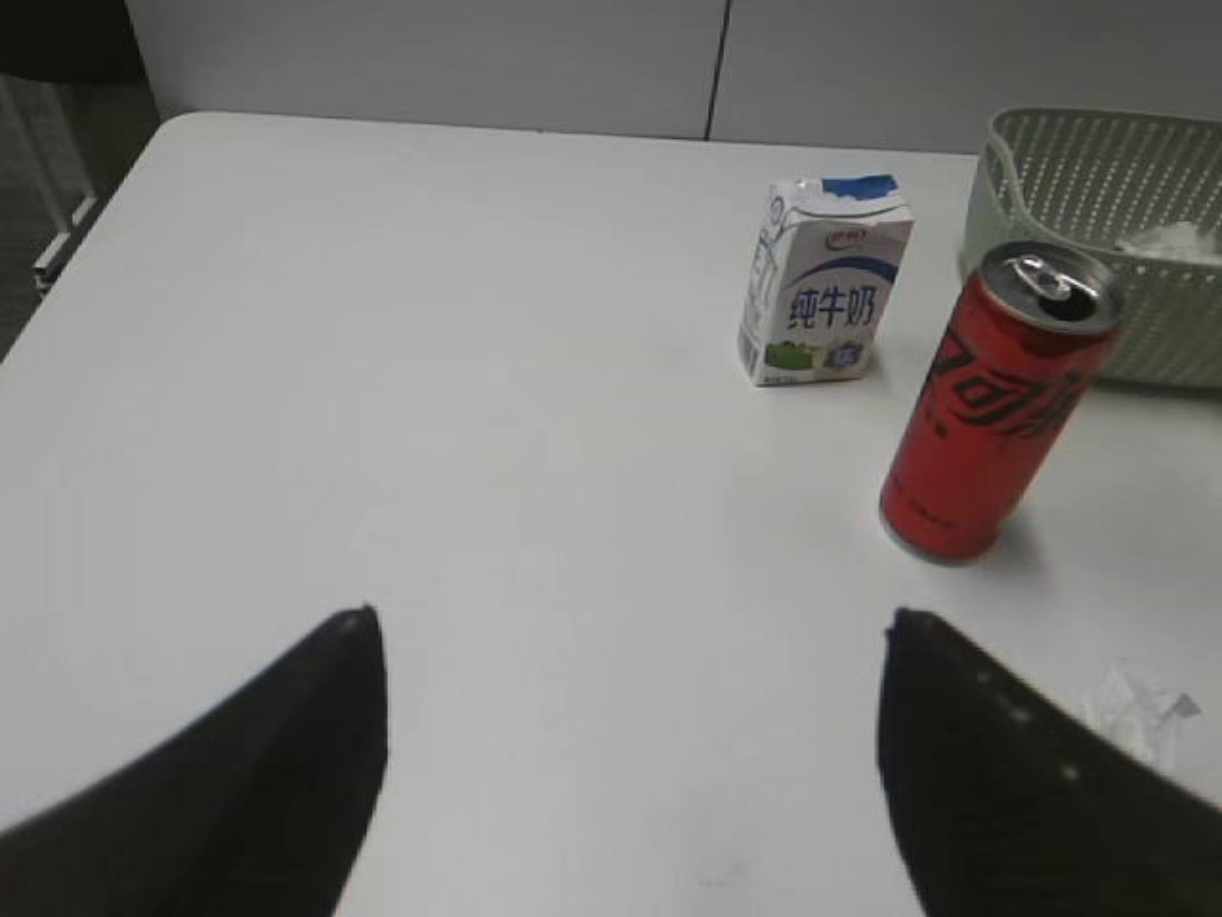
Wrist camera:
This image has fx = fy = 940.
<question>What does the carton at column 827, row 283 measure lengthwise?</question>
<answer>0.109 metres</answer>
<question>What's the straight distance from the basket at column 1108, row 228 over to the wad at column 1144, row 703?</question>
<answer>0.388 metres</answer>
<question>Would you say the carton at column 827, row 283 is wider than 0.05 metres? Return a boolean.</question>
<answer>True</answer>
